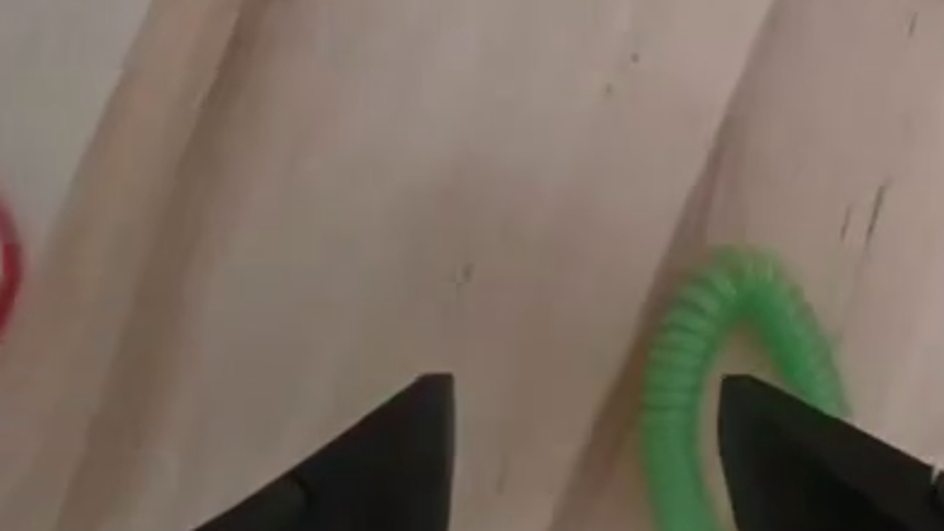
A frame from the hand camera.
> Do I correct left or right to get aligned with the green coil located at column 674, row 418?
right
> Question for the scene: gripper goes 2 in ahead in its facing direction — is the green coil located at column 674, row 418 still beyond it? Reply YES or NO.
NO.
